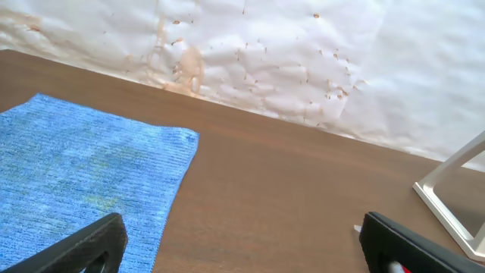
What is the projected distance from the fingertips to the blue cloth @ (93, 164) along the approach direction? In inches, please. 7.6
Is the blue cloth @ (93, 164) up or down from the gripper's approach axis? down
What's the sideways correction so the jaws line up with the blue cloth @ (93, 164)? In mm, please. 205 left
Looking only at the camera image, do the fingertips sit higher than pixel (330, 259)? yes
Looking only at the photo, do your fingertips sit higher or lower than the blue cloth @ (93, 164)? lower
